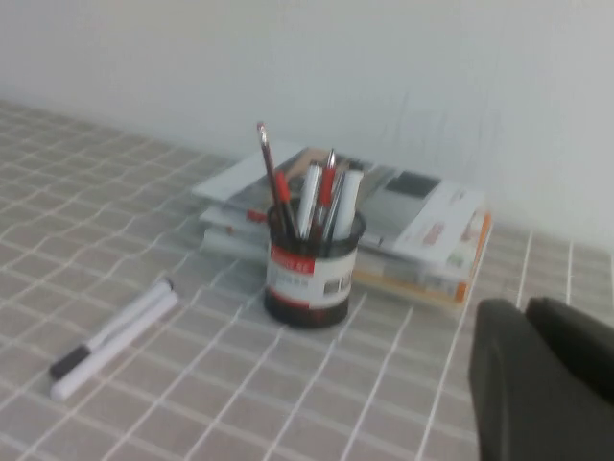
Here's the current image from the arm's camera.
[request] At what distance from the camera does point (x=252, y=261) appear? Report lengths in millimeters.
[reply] 638mm.
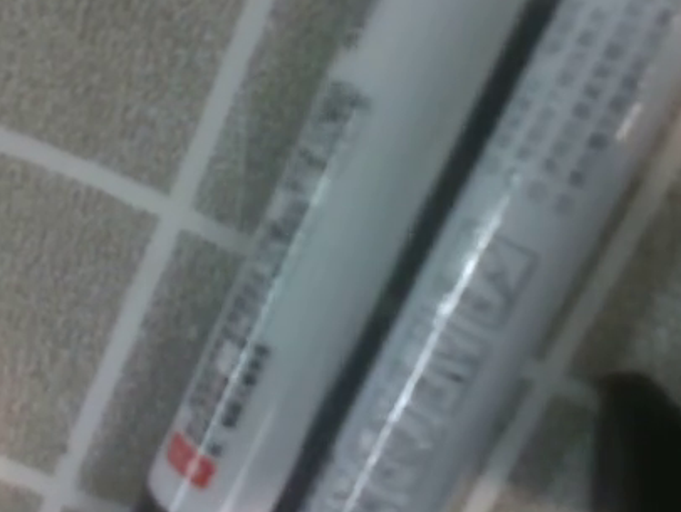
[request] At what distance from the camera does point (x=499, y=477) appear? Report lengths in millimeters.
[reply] 132mm.
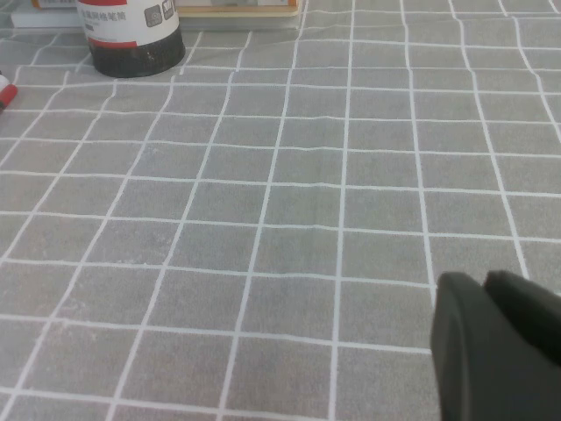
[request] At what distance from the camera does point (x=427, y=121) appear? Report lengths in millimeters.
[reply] 391mm.
